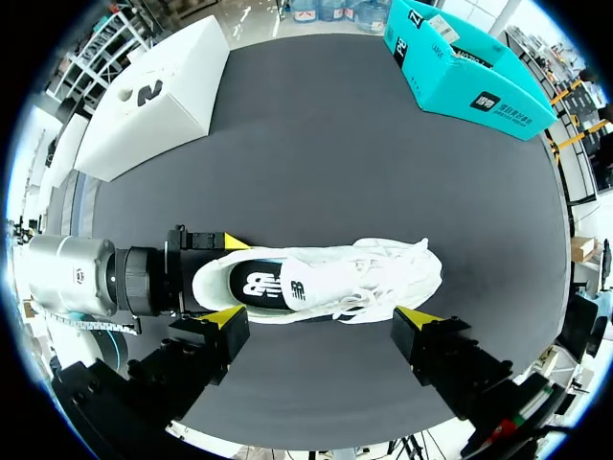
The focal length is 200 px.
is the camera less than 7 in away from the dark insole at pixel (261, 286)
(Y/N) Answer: N
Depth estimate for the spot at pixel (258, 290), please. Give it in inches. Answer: 9.2 in
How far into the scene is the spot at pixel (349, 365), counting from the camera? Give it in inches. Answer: 10.3 in
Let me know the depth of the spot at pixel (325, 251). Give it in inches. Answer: 7.6 in
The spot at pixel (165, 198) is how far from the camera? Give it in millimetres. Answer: 286 mm
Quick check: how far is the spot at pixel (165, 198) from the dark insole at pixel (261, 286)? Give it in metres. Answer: 0.257 m
